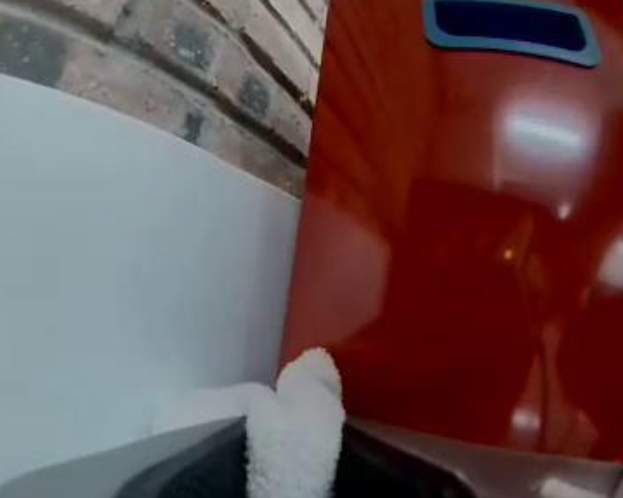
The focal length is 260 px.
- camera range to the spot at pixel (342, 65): 0.123 m
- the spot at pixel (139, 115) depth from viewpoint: 0.127 m
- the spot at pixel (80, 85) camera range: 0.094 m
